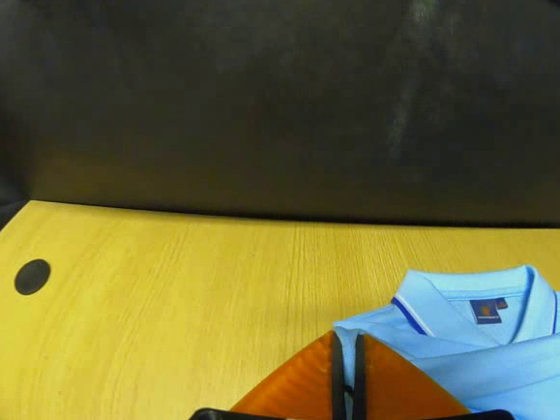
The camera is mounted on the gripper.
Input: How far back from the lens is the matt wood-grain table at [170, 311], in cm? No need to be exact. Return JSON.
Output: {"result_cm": 22}
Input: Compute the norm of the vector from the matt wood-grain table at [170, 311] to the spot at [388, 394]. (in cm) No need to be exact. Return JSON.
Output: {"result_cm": 18}
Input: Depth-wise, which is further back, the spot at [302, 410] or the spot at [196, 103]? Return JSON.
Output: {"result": "spot at [196, 103]"}
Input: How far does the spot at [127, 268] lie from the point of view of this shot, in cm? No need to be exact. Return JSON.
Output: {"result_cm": 25}
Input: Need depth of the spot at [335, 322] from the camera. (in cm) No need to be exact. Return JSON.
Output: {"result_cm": 20}
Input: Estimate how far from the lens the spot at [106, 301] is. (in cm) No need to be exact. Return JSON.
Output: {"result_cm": 22}
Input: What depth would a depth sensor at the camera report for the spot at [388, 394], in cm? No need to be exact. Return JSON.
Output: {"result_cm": 8}
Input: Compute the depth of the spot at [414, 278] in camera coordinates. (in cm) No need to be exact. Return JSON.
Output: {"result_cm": 23}
